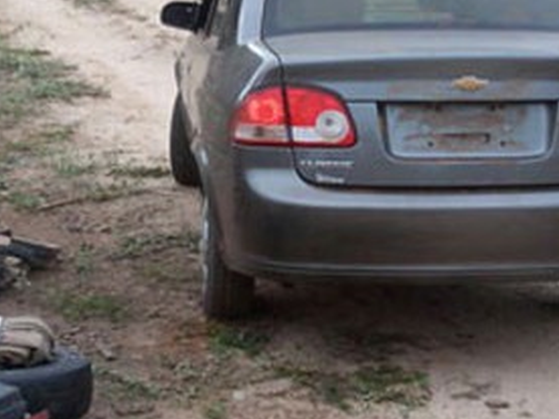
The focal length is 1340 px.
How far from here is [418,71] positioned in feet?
14.7

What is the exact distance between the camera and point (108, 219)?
6.93 meters

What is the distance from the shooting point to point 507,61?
450 cm

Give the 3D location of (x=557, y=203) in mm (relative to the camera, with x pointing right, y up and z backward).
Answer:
(942, 20, -4467)

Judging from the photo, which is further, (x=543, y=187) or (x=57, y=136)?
(x=57, y=136)

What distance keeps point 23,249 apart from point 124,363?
121 cm

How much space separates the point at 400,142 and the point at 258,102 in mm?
502

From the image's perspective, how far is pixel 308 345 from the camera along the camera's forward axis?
5.02 metres

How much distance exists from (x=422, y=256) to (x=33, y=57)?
9.94m

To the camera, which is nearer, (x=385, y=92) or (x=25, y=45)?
(x=385, y=92)

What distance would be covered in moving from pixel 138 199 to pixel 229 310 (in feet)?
7.55

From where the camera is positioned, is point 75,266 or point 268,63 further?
point 75,266

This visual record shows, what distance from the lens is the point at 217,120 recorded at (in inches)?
193

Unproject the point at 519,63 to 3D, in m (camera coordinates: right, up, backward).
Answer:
(0.82, 0.50, -4.51)

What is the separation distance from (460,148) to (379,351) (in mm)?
913

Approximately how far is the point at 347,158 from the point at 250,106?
1.27 ft

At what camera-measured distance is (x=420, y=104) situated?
4483 millimetres

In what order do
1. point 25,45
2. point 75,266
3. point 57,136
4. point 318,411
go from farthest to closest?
1. point 25,45
2. point 57,136
3. point 75,266
4. point 318,411

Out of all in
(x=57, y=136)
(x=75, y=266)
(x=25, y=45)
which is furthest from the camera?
(x=25, y=45)

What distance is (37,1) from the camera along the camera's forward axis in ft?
71.7

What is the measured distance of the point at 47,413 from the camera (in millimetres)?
3867

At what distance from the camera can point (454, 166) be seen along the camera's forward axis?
14.6 feet

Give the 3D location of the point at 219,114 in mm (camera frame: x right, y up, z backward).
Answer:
(-216, 346, -4888)
